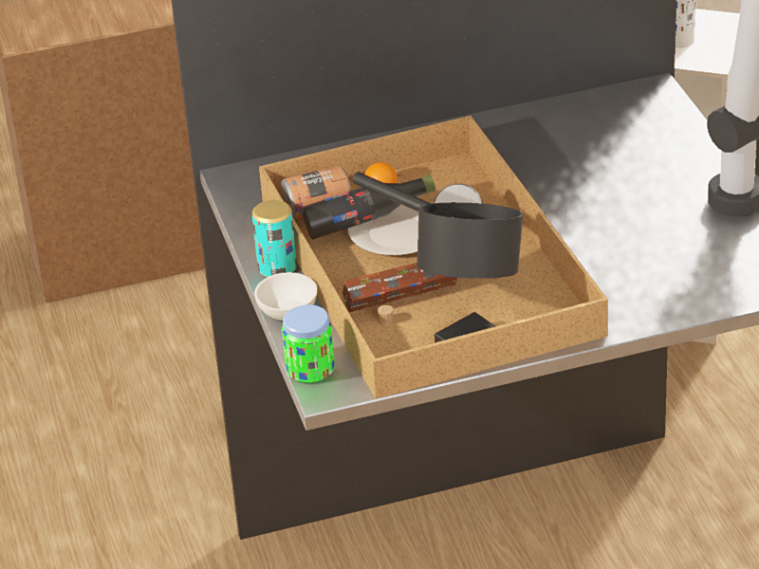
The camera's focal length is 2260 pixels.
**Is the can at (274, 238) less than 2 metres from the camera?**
no

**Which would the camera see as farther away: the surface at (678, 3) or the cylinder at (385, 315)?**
the surface at (678, 3)

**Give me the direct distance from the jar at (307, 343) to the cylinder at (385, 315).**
0.19 metres

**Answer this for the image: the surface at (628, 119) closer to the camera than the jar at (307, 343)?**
no

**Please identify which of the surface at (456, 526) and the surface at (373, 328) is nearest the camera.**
the surface at (373, 328)

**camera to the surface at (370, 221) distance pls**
3.94 metres

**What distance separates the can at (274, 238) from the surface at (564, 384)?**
1.09 metres

